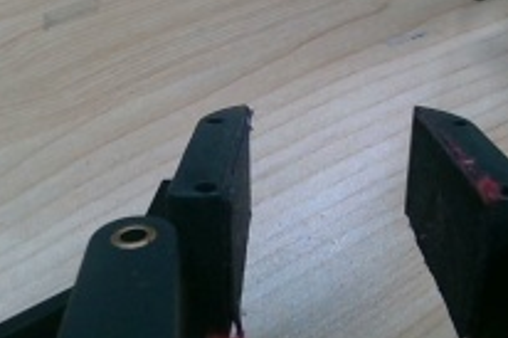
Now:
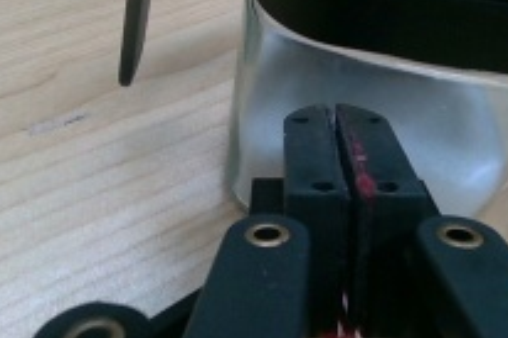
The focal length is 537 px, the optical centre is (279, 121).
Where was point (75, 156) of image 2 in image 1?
[429, 61]
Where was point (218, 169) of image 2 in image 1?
out of view
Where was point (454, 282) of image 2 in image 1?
on the gripper
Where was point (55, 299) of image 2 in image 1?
hidden
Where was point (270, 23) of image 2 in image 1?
out of view
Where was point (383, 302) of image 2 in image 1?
on the gripper
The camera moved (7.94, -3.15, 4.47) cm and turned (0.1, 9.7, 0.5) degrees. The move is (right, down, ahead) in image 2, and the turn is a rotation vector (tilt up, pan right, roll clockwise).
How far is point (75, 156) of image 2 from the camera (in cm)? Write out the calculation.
Same point in image 1: (429, 61)
Lens distortion: small
Without the rotation = (429, 61) rotated by (-0.1, -9.7, -0.5) degrees = (334, 63)
Shift in x = 334 - 75 = 259 px
Pixels from centre = 334 - 279 = 55 px
Depth = (focal length * move right - pixels from centre * move ahead) / shift = (537 * 7.94 - 55 * 4.47) / 259 = (4263.78 - 245.85) / 259 = 4017.93 / 259 = 15.5 cm
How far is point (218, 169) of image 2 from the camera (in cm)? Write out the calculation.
Same point in image 1: out of view, so can't triangulate
Depth by eye: about 15.9 cm
